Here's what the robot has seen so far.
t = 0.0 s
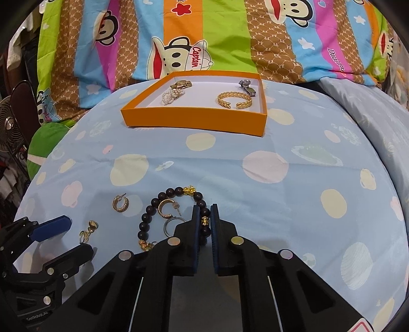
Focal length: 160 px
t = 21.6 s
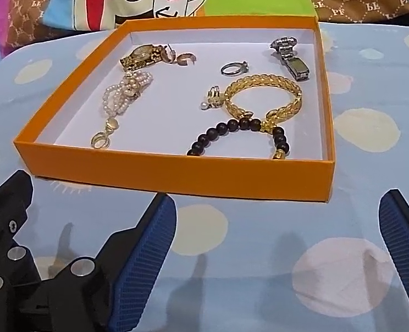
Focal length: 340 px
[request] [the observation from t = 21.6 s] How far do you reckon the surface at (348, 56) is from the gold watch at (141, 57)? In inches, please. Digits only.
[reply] 8
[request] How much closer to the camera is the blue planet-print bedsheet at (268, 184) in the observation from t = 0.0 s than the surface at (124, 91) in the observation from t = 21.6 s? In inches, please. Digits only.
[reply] 6
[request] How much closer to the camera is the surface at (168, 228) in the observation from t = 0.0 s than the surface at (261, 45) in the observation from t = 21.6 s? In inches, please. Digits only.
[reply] 8
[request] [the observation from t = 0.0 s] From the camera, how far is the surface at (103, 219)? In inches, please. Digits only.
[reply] 5
